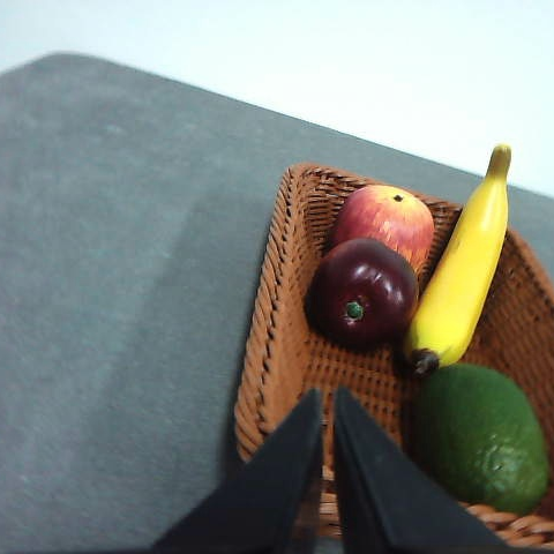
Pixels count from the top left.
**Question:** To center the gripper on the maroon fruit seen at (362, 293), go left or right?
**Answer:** Right

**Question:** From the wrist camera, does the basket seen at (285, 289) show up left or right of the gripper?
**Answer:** Left

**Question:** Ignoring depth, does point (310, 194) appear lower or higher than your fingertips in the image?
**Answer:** Higher

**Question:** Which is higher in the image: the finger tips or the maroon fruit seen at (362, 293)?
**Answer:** The maroon fruit seen at (362, 293)

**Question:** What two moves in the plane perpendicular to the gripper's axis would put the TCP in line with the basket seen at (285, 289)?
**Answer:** 2.2 cm left and 2.5 cm down

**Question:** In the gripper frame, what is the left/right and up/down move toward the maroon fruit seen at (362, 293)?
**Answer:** 1.8 cm right and 4.0 cm down

